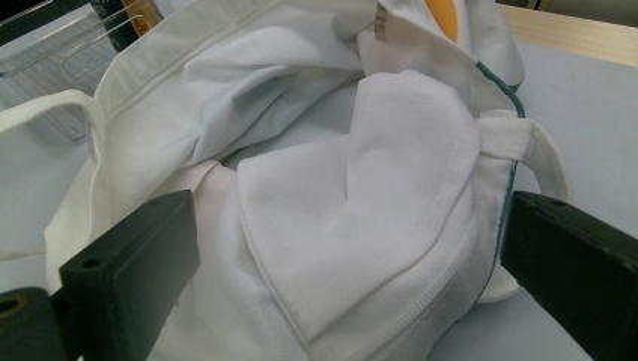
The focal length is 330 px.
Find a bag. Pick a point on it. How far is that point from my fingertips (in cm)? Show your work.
Where the fingertips would meet: at (344, 199), depth ~ 11.2 cm
Bag: at (343, 97), depth ~ 27.8 cm
Ahead = object depth - fingertip depth = 27.8 - 11.2 = 16.6 cm
Right of the fingertips ~ 1.3 cm
Down from the fingertips ~ -7.7 cm
Total distance = sqrt(ahead**2 + right**2 + down**2) = sqrt(16.6**2 + 1.3**2 + (-7.7)**2) = 18.3 cm
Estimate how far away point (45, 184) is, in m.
0.27
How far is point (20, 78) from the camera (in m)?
0.39
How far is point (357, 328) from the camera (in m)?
0.12
